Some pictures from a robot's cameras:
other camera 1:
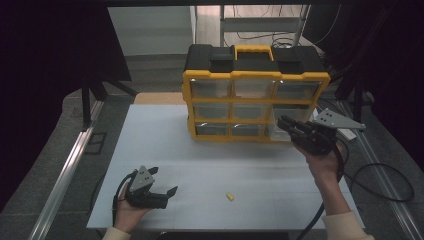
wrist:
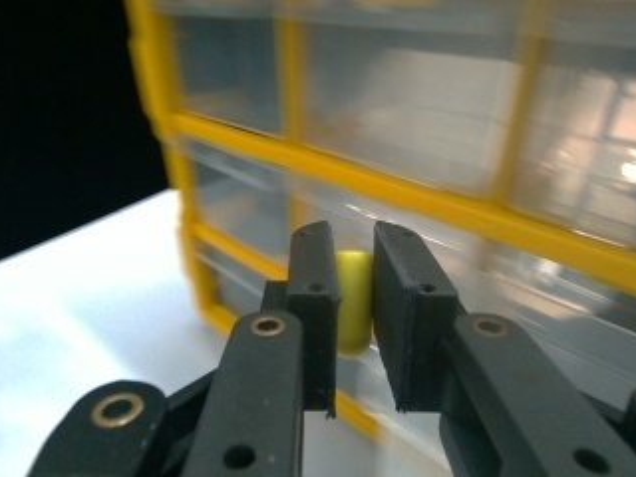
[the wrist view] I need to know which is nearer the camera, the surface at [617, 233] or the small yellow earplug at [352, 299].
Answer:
The small yellow earplug at [352, 299] sits closer.
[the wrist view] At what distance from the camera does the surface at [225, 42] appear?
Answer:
Depth: 10.3 inches.
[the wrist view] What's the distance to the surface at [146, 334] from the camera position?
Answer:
The camera is 16.7 inches from the surface at [146, 334].
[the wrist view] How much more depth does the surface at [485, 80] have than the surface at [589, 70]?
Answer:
Approximately 0.9 inches.
